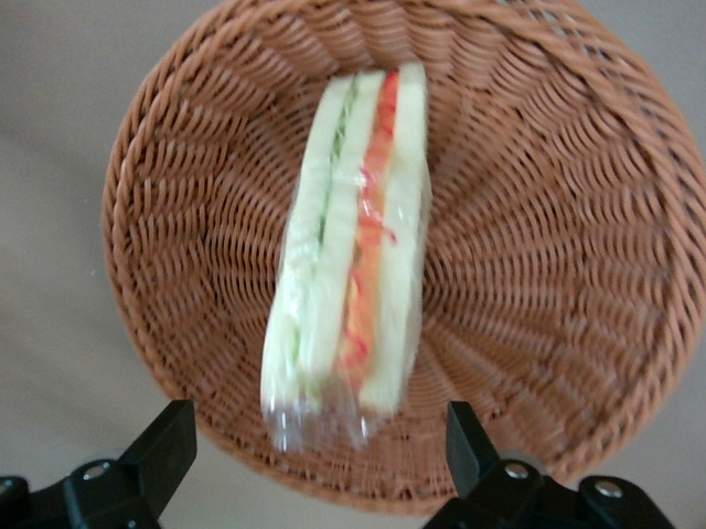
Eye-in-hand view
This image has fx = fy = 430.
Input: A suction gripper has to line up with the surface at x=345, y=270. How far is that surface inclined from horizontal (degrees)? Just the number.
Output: 42
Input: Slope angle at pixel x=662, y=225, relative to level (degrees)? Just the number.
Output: 65
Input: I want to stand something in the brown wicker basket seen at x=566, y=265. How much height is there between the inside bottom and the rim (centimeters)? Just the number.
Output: 4
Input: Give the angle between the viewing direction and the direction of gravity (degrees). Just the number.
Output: 24
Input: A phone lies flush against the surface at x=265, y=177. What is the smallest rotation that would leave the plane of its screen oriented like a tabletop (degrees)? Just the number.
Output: 8
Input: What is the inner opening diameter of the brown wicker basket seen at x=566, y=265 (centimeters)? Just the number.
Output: 28
